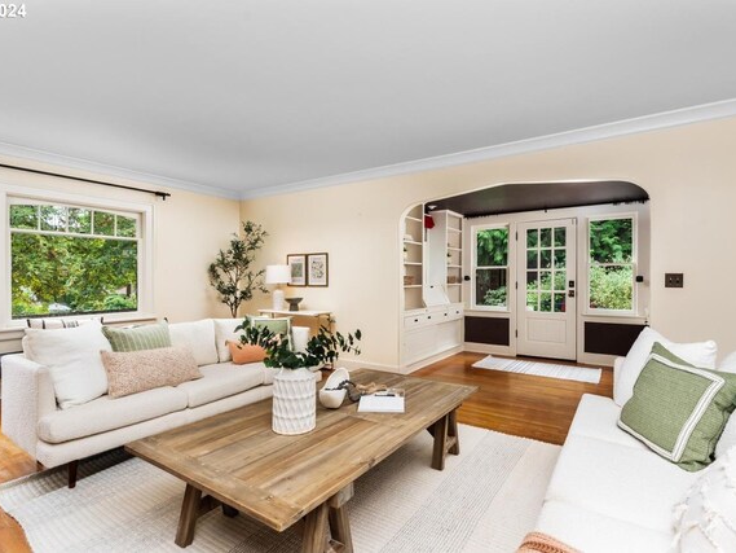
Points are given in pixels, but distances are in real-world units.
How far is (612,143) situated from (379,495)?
3419 mm

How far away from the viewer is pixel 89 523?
1.95m

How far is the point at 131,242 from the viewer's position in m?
5.06

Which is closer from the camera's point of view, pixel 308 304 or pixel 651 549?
pixel 651 549

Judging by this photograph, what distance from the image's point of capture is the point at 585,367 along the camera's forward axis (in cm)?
521

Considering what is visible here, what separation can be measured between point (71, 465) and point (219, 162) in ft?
10.8

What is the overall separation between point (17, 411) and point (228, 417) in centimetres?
139

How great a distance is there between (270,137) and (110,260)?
2.73m

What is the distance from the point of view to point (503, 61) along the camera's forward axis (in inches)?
94.4

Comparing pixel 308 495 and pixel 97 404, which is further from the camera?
pixel 97 404

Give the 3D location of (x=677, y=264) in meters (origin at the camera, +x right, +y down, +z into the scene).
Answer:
(2.54, -0.10, 3.12)

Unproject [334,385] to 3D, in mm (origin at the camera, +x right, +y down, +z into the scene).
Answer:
(-201, 660, 2371)

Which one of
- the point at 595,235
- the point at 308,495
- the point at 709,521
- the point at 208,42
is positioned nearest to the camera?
the point at 709,521

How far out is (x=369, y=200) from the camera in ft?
16.1

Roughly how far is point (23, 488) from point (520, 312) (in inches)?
225

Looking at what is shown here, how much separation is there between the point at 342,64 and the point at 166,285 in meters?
4.01

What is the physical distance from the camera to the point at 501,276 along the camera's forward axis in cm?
620

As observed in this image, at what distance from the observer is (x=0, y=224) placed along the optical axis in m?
3.95

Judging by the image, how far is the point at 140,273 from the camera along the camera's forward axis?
5078 mm

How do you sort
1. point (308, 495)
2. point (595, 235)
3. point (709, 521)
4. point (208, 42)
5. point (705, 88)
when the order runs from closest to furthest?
point (709, 521), point (308, 495), point (208, 42), point (705, 88), point (595, 235)

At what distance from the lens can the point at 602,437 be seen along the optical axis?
6.12 ft

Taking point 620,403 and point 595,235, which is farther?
point 595,235

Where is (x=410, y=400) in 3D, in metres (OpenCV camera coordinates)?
(0.27, 0.77, 2.40)
